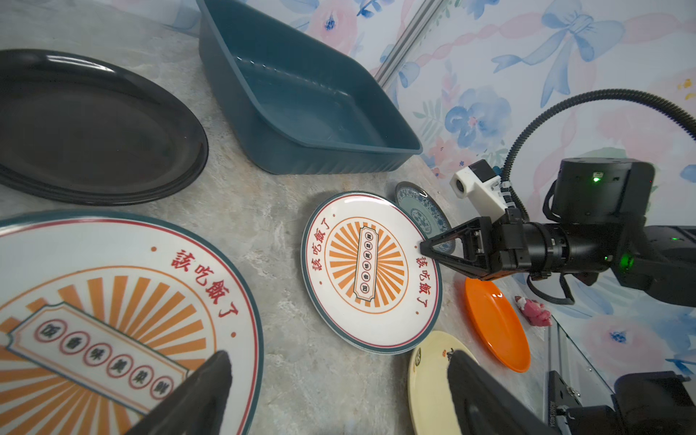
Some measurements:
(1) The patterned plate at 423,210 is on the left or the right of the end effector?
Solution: Right.
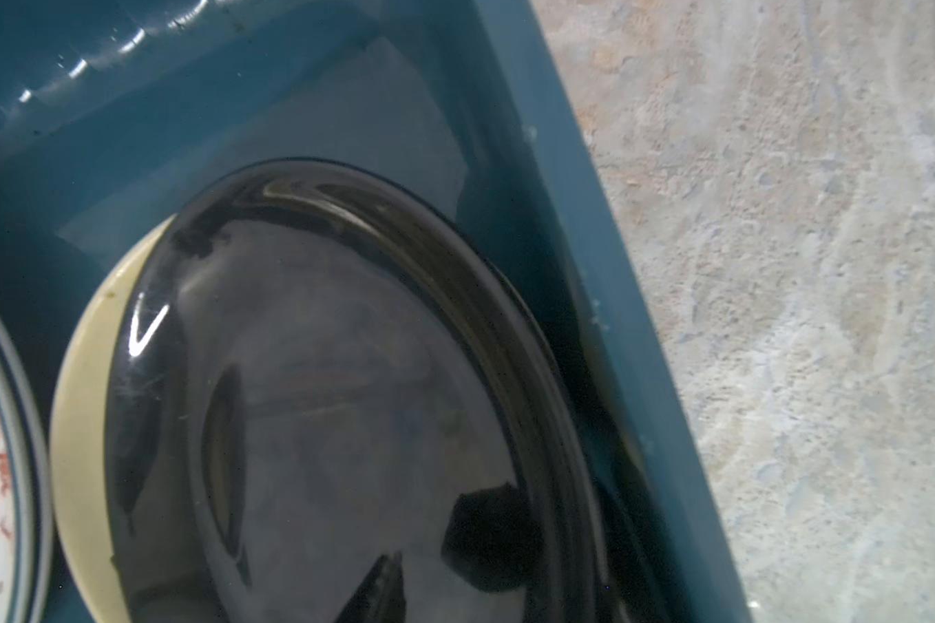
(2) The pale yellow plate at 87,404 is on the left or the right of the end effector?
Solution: Left.
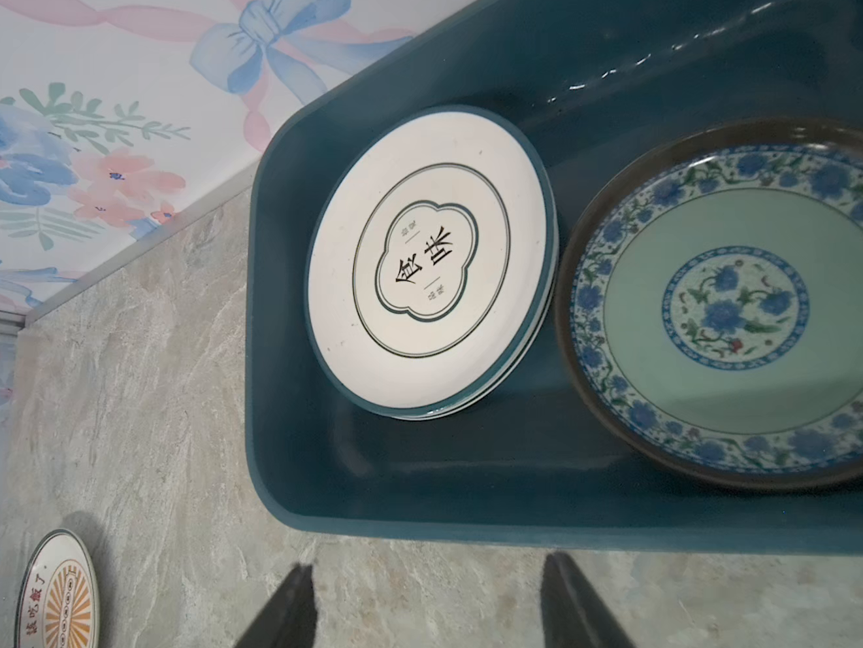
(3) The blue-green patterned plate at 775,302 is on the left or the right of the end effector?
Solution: Right.
